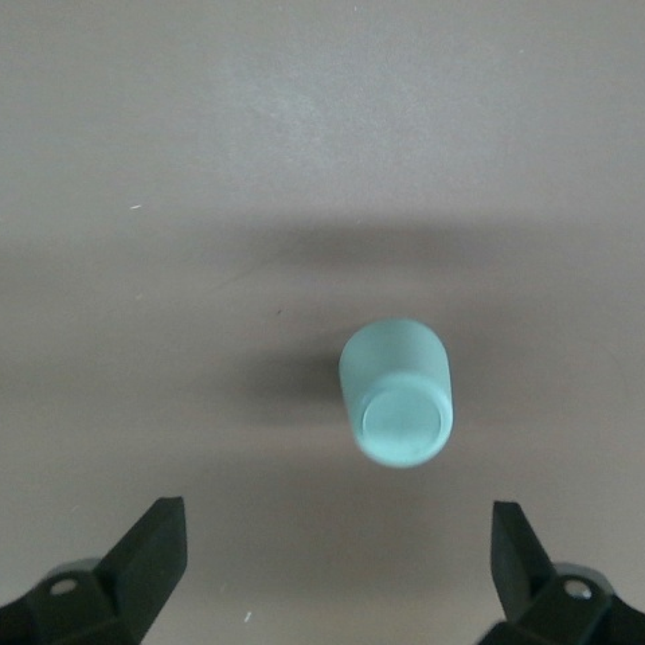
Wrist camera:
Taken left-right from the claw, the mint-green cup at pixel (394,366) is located 2.1 cm to the right.
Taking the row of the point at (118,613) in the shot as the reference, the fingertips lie above it.
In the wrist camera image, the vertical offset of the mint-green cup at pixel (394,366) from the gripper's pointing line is 2.1 cm up.
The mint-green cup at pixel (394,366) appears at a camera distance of 29.6 cm.
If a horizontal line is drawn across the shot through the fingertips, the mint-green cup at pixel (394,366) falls above it.
